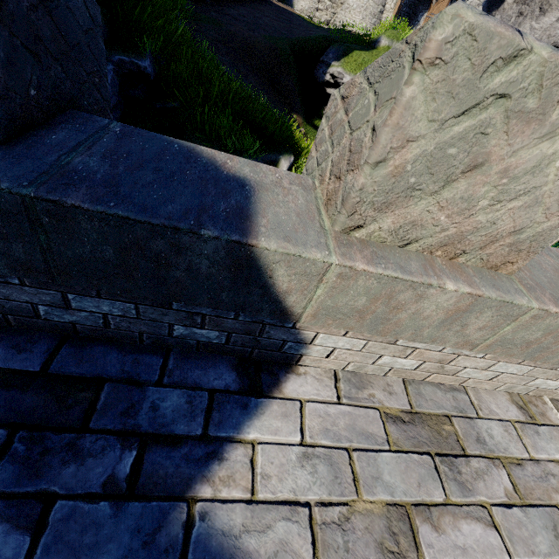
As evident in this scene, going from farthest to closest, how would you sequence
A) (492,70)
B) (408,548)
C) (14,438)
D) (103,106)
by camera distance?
(103,106) → (408,548) → (14,438) → (492,70)

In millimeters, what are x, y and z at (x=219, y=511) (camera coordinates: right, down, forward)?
(-305, 1181, 1424)

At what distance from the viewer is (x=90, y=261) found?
4.48 ft

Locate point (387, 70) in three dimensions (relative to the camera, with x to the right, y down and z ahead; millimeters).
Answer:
(507, -982, 1312)

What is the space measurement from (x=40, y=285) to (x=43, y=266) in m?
0.17

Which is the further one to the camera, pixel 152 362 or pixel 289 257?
pixel 152 362

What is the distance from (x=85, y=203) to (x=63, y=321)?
0.94m

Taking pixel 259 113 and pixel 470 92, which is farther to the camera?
pixel 259 113

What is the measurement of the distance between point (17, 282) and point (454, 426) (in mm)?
3074

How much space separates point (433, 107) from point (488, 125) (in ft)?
0.91

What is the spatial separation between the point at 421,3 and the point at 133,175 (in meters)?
41.5

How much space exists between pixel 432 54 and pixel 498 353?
2025 millimetres

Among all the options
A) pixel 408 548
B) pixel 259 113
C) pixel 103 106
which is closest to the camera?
pixel 408 548

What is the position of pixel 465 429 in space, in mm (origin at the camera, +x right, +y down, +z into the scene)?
(1454, 1173, 2189)

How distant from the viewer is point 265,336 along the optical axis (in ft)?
6.15

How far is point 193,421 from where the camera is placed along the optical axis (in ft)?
5.46

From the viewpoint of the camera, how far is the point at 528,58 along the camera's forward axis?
1061 millimetres

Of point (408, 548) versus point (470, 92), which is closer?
point (470, 92)

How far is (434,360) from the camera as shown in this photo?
7.06ft

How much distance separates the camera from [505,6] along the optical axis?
28.6m

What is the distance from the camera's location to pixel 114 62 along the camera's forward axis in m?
5.75

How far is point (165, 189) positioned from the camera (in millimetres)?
1404

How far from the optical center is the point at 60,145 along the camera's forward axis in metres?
1.40
